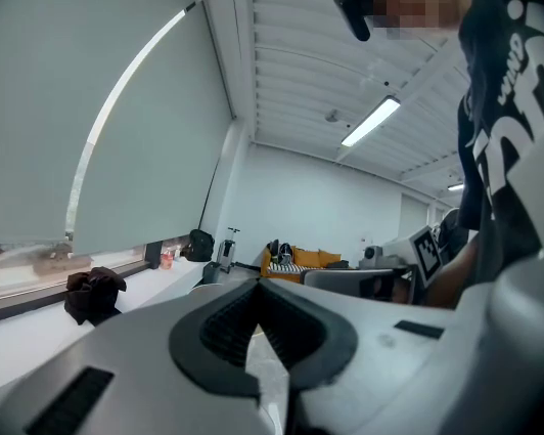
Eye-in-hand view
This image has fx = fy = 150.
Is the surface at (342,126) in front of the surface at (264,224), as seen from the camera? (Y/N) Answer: Y
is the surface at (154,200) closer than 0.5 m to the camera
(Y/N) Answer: N
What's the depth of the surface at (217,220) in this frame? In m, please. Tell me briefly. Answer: Maybe 2.11 m.
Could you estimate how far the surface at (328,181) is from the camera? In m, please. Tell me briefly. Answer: Maybe 3.27 m.
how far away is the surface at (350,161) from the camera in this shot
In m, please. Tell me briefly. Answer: 3.17 m from the camera.
